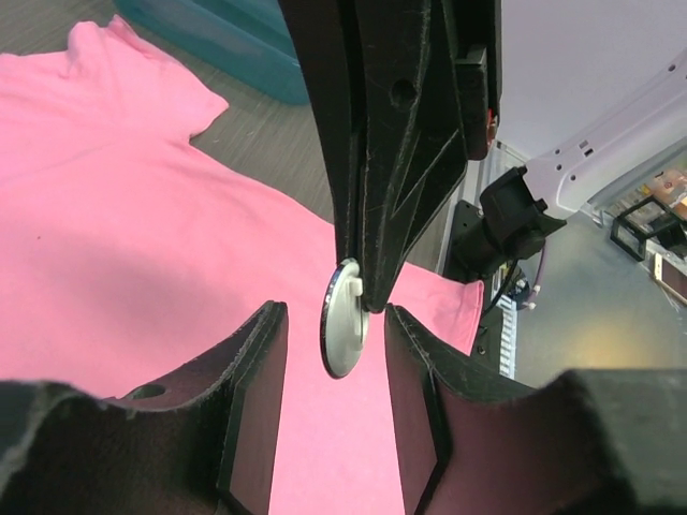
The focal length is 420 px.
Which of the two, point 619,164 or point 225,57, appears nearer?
point 619,164

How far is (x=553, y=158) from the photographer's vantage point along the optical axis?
438 mm

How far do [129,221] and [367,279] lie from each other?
0.338 m

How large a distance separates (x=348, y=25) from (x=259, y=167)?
39.9 cm

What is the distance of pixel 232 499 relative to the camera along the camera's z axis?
7.5 centimetres

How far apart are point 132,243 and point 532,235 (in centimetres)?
42.0

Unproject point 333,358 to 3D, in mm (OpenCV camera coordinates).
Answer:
(-4, 33, 142)

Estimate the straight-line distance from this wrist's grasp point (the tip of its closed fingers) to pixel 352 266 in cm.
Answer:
1.7

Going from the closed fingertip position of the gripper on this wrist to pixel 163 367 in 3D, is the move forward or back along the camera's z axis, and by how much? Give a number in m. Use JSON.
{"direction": "forward", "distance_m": 0.209}

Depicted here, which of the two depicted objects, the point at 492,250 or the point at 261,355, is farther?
the point at 492,250

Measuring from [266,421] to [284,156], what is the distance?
475 millimetres

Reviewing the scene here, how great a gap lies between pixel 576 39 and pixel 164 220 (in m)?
0.634

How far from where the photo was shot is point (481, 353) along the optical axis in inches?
19.65

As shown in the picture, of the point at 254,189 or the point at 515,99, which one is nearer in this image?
the point at 254,189

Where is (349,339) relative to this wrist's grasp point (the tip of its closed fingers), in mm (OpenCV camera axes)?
(5, 10, 3)

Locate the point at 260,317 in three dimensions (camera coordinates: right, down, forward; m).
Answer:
(-0.025, 0.017, 0.126)

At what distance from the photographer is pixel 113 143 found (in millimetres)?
449

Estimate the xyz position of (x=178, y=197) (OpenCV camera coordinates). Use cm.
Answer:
(-17.6, -6.6, 44.7)

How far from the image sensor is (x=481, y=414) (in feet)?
0.159

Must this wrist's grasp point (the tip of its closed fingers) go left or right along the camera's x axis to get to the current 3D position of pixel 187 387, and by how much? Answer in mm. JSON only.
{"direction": "left", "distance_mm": 24}

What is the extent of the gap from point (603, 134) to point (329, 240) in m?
0.302

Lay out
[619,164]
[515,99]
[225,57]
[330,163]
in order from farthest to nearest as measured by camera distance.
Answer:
[515,99]
[225,57]
[619,164]
[330,163]

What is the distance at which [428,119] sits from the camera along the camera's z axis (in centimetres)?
16.3

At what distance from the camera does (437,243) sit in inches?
22.66

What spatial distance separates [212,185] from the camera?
0.471m

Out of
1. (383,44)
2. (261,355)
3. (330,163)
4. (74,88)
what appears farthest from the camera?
(74,88)

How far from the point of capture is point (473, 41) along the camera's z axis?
15.3 cm
